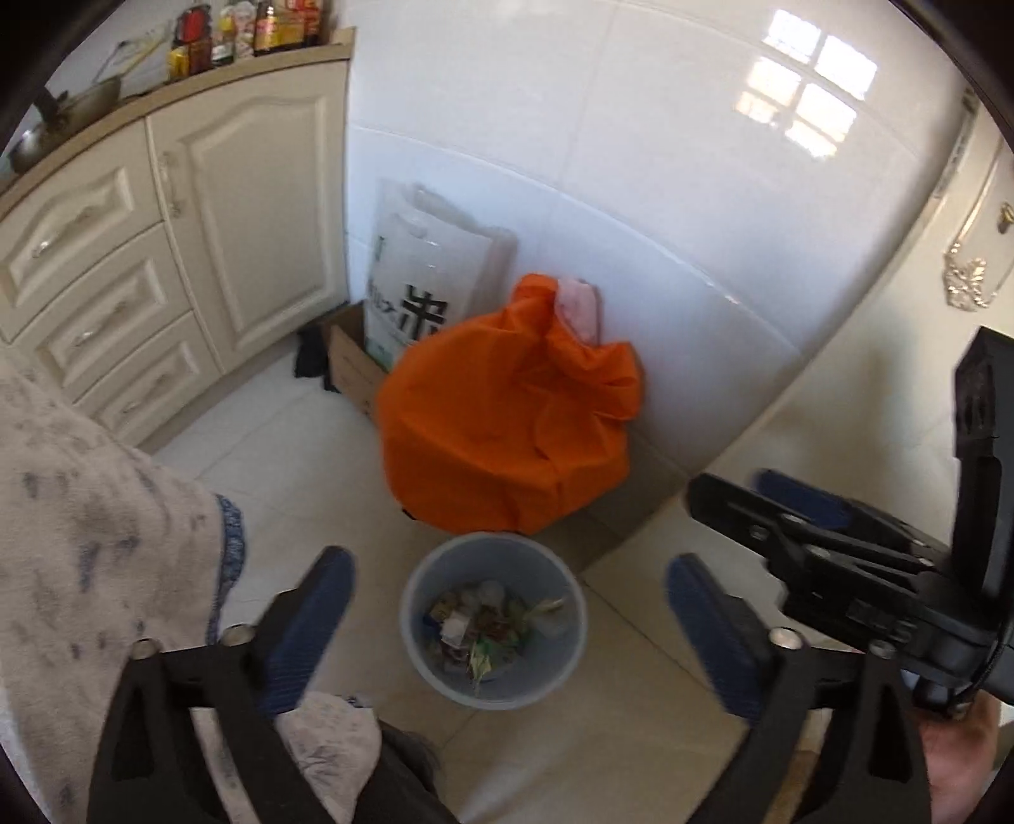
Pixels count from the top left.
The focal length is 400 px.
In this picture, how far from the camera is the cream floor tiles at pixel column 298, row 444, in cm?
~84.0cm.

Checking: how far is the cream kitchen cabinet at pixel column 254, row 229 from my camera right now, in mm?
~616mm.

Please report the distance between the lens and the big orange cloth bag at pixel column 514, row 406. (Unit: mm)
~547mm.

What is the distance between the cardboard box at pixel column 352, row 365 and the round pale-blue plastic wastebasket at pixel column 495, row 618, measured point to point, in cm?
~60.2cm.

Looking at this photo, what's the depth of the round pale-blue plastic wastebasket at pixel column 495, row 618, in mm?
~670mm.

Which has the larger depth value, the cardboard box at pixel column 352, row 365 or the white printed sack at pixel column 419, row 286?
The cardboard box.

